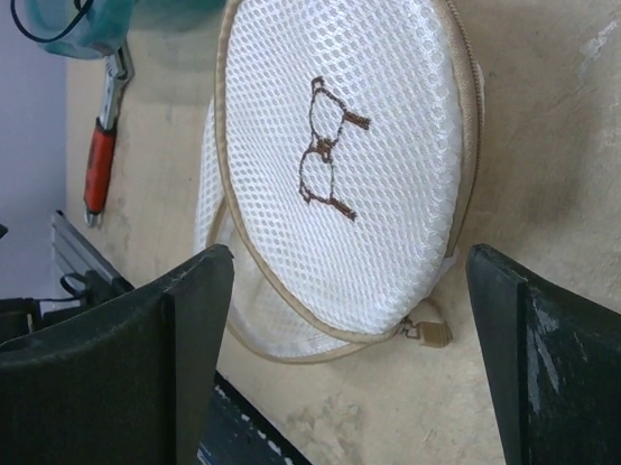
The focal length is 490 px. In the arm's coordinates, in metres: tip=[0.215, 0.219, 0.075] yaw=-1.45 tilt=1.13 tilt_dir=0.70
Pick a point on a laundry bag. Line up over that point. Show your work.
Laundry bag: at (343, 129)
Going straight down, the gripper lands at: (402, 247)
Offset right in the picture ≈ -0.029 m
Offset up in the picture ≈ 0.042 m
Picture right, in the arm's axes = (cos(yaw), sin(yaw)) = (cos(-1.45), sin(-1.45)) = (0.121, -0.993)
Picture up, in the arm's axes = (-sin(yaw), cos(yaw)) = (0.993, 0.121)
Move = offset right × picture right + offset up × picture up = -0.029 × (0.121, -0.993) + 0.042 × (0.993, 0.121) = (0.038, 0.034) m
Goal = tip + move = (0.215, 0.219) + (0.038, 0.034) = (0.253, 0.253) m
Length of the move = √(0.038² + 0.034²) = 0.051 m
Lined up already (within 0.02 m)? 0.051 ≥ 0.02, so no
